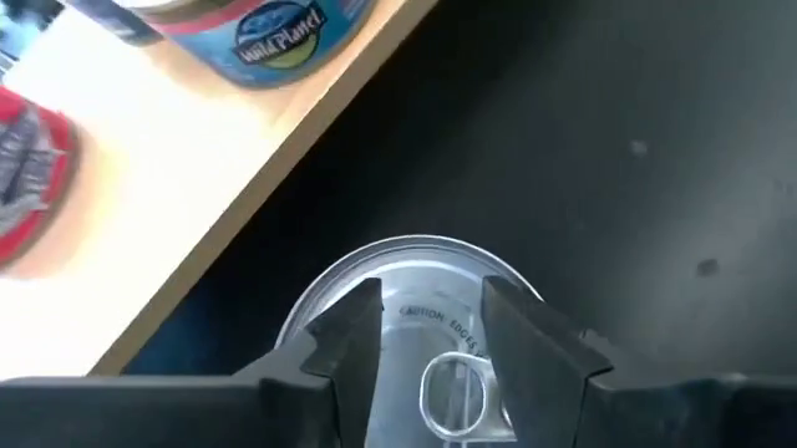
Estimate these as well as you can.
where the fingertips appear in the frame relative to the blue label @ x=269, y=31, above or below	below
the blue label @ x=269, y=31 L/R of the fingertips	left
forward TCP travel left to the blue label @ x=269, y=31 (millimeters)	41
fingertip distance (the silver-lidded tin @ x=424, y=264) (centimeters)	2.6
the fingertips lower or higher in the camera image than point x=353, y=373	higher
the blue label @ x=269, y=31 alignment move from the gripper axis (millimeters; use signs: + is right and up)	-51, 70
